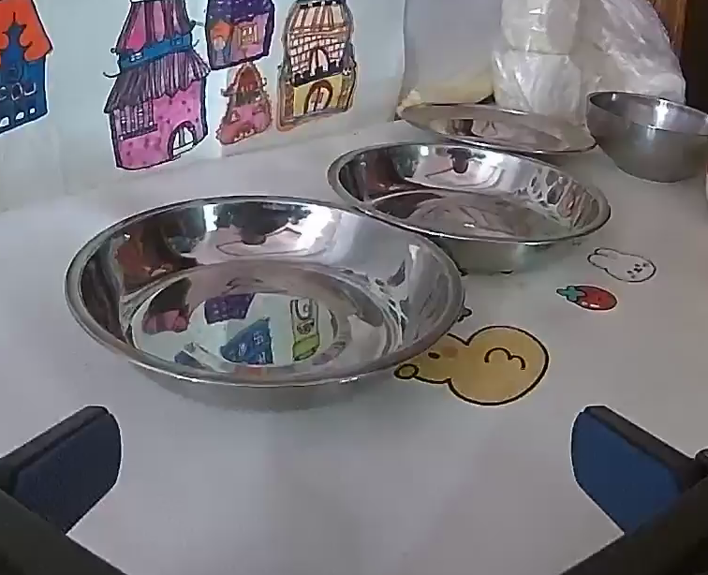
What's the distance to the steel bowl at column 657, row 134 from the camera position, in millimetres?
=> approximately 491 millimetres
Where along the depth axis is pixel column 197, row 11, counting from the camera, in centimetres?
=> approximately 42.6 centimetres
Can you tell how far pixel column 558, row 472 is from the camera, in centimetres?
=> approximately 23.5 centimetres
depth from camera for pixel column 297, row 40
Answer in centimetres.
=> approximately 49.7 centimetres
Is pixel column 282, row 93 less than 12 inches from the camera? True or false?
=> false
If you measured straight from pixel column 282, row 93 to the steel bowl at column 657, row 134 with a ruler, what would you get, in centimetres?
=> approximately 28.7 centimetres
